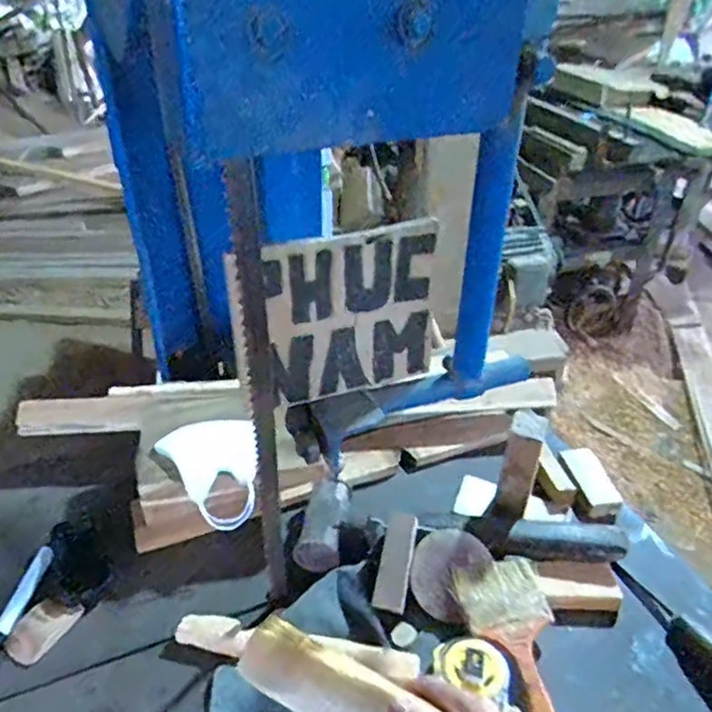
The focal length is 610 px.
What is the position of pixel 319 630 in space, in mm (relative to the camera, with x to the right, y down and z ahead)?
(-38, 281, 630)

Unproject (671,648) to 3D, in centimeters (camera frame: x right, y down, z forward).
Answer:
(31.3, 29.0, 61.0)

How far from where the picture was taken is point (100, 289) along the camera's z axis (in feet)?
8.075

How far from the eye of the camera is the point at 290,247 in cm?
47.3

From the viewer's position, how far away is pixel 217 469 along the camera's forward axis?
0.680 m

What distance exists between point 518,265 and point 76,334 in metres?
1.695

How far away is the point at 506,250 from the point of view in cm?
164.5

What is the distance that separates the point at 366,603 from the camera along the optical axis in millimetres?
630

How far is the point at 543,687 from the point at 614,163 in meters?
1.608

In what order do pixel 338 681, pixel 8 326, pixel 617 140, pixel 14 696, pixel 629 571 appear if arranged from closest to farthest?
1. pixel 338 681
2. pixel 14 696
3. pixel 629 571
4. pixel 617 140
5. pixel 8 326

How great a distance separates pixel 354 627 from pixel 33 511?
15.61 inches

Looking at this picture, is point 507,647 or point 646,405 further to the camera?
point 646,405

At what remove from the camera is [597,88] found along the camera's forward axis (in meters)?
1.939

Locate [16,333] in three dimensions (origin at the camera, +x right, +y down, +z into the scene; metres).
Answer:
(-1.281, -0.084, 2.320)

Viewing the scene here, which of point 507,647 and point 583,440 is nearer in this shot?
point 507,647

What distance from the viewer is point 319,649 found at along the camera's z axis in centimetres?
50.4

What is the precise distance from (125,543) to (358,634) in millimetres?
275

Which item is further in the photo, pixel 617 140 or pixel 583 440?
pixel 583 440

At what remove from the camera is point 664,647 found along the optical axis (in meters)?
0.612

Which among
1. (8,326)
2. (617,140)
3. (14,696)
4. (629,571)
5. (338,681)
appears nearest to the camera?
(338,681)

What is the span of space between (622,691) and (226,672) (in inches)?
14.65

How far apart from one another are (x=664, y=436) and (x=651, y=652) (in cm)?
154.1

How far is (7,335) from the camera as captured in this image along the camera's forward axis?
2302mm
